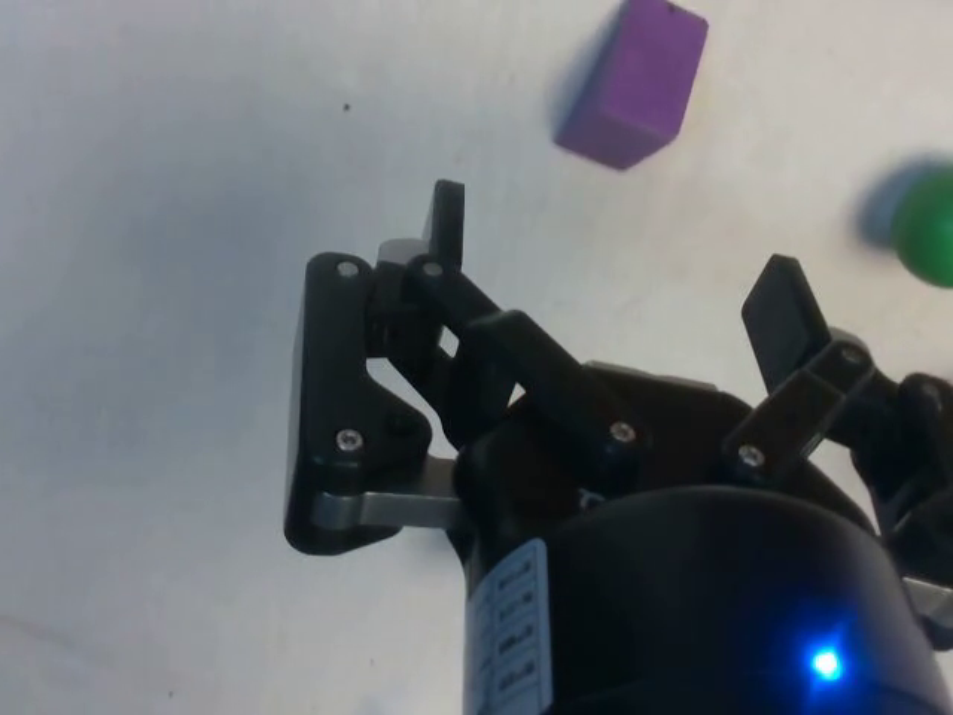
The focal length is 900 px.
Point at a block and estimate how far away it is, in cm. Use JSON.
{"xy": [633, 82], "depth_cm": 28.2}
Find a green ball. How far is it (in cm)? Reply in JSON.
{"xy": [931, 224], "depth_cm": 31.3}
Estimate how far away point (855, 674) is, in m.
0.10
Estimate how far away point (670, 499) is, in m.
0.12
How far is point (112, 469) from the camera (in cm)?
42.5
